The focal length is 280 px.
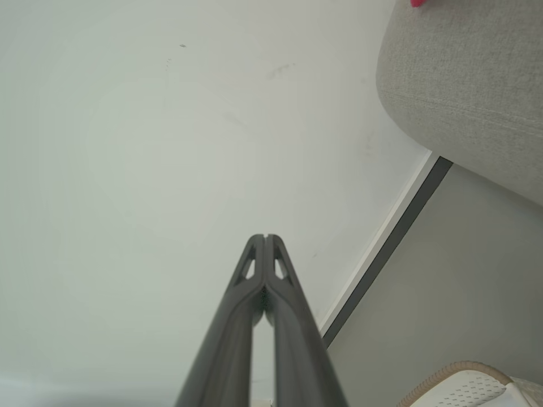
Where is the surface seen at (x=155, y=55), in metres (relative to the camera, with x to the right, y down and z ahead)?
(-0.193, -0.245, 0.462)

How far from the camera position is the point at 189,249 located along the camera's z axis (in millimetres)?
626

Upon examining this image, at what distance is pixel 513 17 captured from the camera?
182 millimetres

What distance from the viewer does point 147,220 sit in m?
0.584

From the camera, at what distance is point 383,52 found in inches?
14.19

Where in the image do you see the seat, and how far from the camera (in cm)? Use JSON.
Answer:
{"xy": [518, 85], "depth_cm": 18.0}

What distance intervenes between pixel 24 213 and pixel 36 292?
0.729 feet

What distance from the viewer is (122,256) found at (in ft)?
2.016

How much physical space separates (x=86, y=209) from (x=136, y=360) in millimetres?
502

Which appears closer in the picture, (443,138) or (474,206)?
(443,138)

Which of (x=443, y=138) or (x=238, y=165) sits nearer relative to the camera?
(x=443, y=138)

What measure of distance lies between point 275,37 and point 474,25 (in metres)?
0.330

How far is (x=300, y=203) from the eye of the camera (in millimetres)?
609

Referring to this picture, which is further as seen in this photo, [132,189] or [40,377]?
[40,377]

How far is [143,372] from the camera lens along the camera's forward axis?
0.794 metres

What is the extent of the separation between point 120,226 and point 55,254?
174 millimetres

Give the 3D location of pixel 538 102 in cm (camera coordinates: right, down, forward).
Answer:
(16.5, -6.3, 16.9)

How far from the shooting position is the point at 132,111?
0.493m
